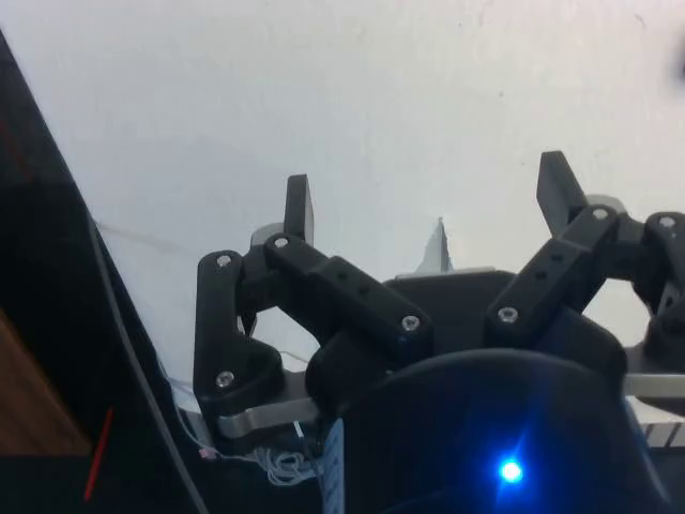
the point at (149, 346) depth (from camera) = 89.4 cm
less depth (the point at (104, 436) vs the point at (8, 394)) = the point at (8, 394)
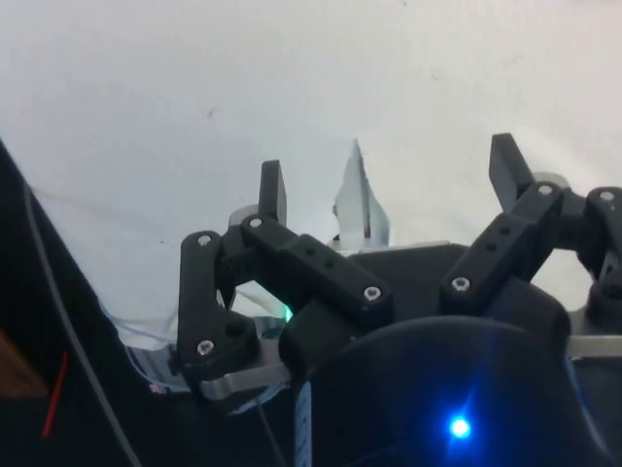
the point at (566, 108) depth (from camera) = 61.8 cm
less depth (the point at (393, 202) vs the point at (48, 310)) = the point at (393, 202)
